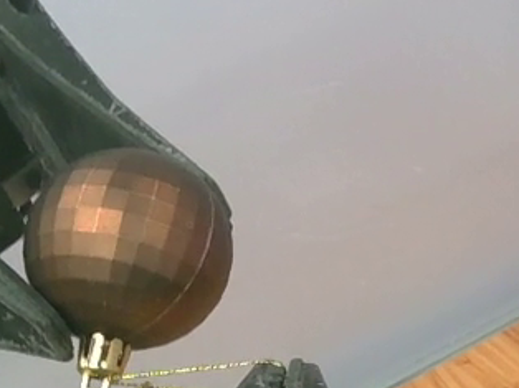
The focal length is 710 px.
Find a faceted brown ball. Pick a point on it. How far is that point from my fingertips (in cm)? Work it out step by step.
Where the fingertips would meet: pixel (280, 379), depth ≈ 14.9 cm
Faceted brown ball: pixel (128, 235), depth ≈ 14.8 cm
Forward = object depth - fingertip depth = 14.8 - 14.9 = -0.1 cm
Right of the fingertips ≈ -3.2 cm
Down from the fingertips ≈ -3.0 cm
Total distance = √(forward² + right² + down²) = √((-0.1)² + (-3.2)² + (-3.0)²) = 4.4 cm
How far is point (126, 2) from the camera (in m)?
0.645
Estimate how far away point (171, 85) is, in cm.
69.0
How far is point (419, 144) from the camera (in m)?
0.818
